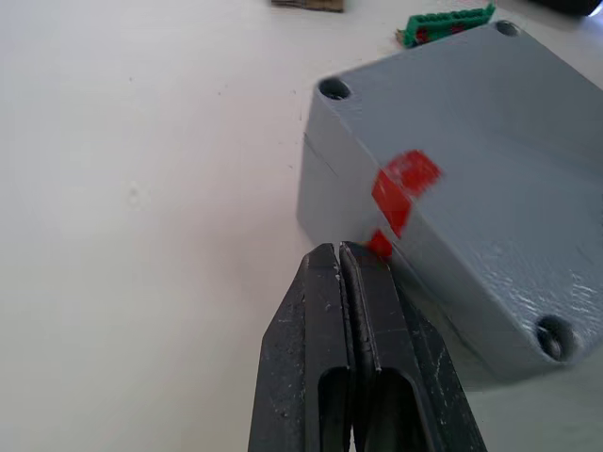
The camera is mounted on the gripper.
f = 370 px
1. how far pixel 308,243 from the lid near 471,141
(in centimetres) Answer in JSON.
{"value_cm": 6.5}
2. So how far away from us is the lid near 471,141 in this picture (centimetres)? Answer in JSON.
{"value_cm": 7.8}
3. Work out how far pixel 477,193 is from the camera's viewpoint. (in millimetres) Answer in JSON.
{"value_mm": 74}
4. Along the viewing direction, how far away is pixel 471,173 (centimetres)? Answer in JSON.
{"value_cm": 7.5}
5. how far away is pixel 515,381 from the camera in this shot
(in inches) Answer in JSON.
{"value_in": 2.7}
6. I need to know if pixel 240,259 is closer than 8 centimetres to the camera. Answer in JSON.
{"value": false}
